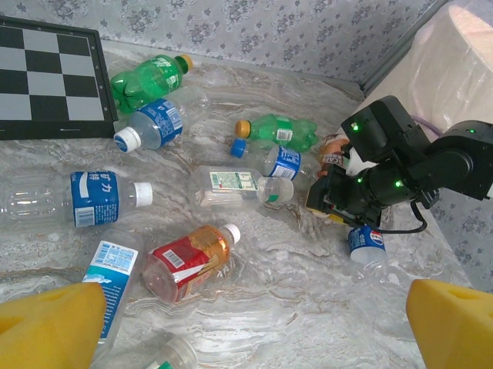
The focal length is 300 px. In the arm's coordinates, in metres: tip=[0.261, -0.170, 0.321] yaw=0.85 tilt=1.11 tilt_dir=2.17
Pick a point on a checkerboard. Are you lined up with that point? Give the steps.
Checkerboard: at (55, 95)
Going straight down, the gripper lands at: (128, 363)
Gap right in the picture ≈ -0.162 m
Gap up in the picture ≈ 0.294 m
Picture right, in the arm's axes = (cos(yaw), sin(yaw)) = (cos(0.85), sin(0.85)) = (0.660, 0.751)
Picture up, in the arm's axes = (-sin(yaw), cos(yaw)) = (-0.751, 0.660)
Move = gap right × picture right + gap up × picture up = -0.162 × (0.660, 0.751) + 0.294 × (-0.751, 0.660) = (-0.328, 0.072) m
Goal = tip + move = (0.261, -0.170) + (-0.328, 0.072) = (-0.067, -0.098) m
Distance to move = √((-0.328)² + 0.072²) = 0.336 m
Lined up (within 0.02 m)? 0.336 ≥ 0.02, so no
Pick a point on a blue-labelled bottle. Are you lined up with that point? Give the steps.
Blue-labelled bottle: at (163, 119)
Going straight down, the gripper lands at: (128, 363)
Gap right in the picture ≈ -0.026 m, after correcting for the viewing angle (in raw pixels, the point is right of the landing spot)
Gap up in the picture ≈ 0.291 m
Picture right, in the arm's axes = (cos(yaw), sin(yaw)) = (cos(0.85), sin(0.85)) = (0.660, 0.751)
Picture up, in the arm's axes = (-sin(yaw), cos(yaw)) = (-0.751, 0.660)
Move = gap right × picture right + gap up × picture up = -0.026 × (0.660, 0.751) + 0.291 × (-0.751, 0.660) = (-0.236, 0.173) m
Goal = tip + move = (0.261, -0.170) + (-0.236, 0.173) = (0.025, 0.003) m
Distance to move = √((-0.236)² + 0.173²) = 0.293 m
Lined up (within 0.02 m)? 0.293 ≥ 0.02, so no
